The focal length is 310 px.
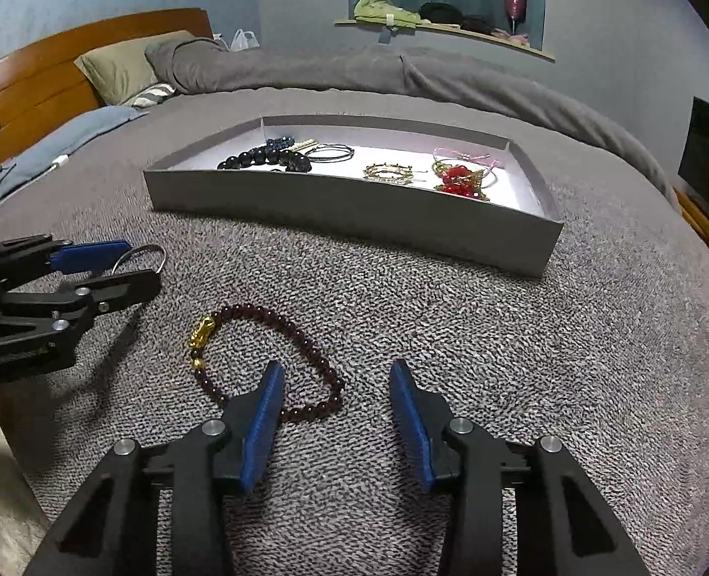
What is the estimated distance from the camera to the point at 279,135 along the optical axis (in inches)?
13.11

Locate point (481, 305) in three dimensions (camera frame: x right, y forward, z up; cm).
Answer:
(6.3, 14.3, -0.9)

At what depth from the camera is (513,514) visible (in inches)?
3.21

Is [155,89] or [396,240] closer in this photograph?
[396,240]

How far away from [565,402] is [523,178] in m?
0.19

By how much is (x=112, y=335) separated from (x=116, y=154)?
492 millimetres

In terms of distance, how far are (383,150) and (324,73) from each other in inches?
24.61

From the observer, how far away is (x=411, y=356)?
129mm

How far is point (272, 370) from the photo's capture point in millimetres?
109

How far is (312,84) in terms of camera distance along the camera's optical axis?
72.4cm

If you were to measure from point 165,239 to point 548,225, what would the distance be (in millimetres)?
225

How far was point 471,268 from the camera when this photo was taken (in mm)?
157

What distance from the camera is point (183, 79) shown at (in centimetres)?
86.3

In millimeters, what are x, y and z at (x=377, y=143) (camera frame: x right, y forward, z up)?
(27, 309, 157)

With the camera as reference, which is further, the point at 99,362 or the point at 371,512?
the point at 99,362

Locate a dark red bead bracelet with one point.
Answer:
[307, 346]

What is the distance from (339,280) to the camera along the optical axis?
150mm

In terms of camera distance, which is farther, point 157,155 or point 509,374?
point 157,155
